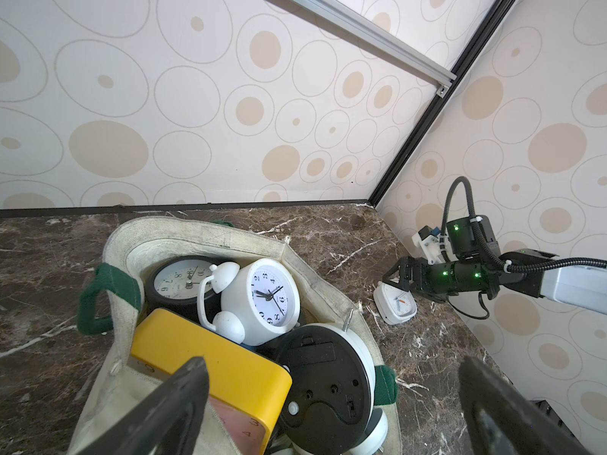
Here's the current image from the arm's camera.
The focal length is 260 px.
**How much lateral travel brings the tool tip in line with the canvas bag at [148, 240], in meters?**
0.206 meters left

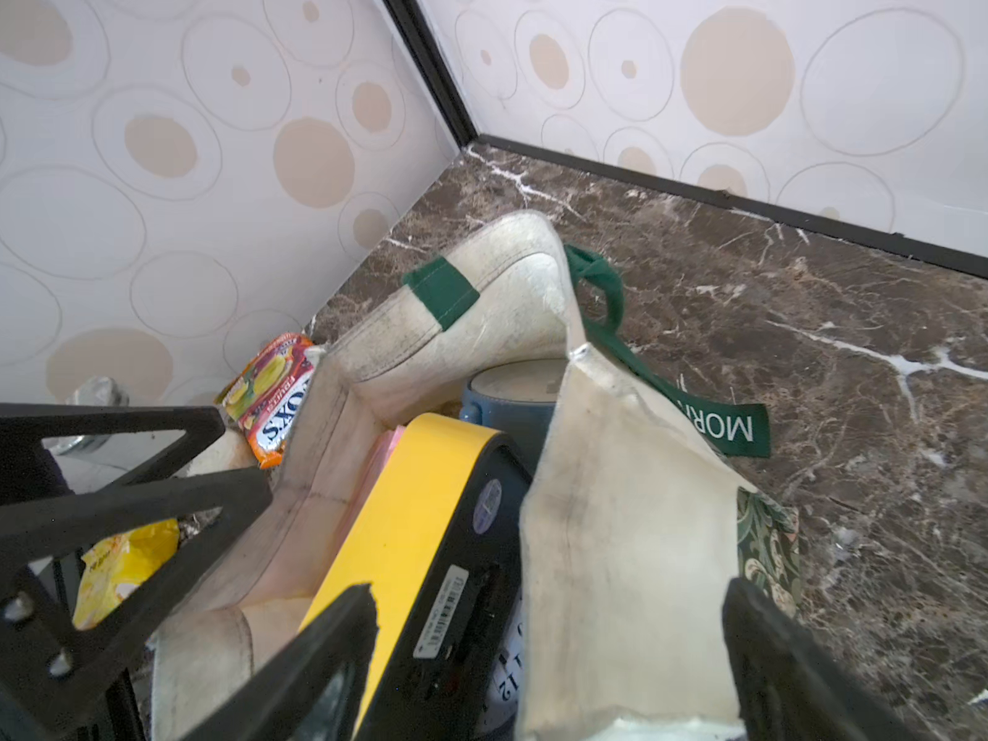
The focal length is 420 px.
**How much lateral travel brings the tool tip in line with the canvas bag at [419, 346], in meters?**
0.072 meters left

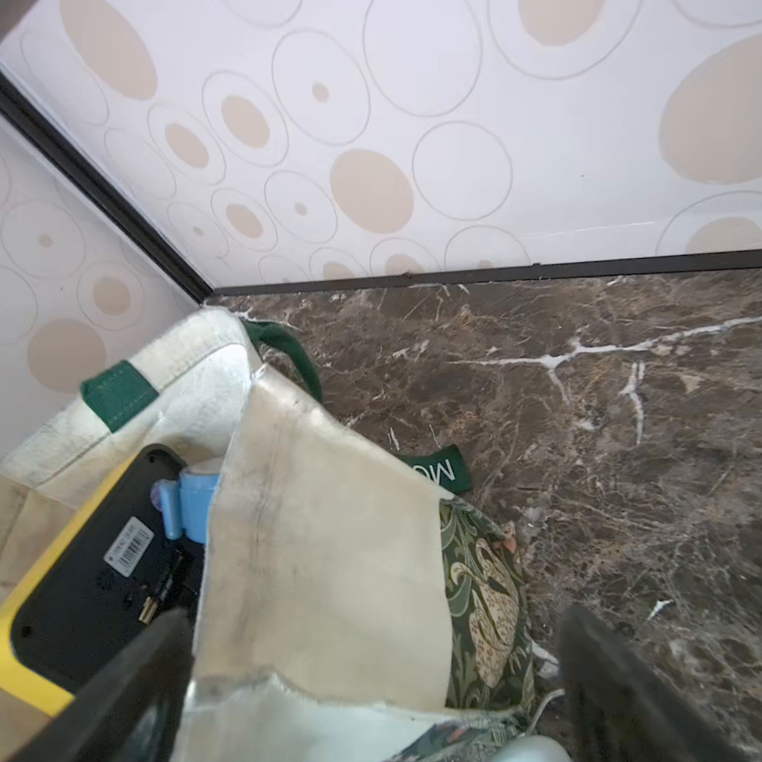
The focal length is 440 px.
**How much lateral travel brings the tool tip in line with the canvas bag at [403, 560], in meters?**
0.015 meters right

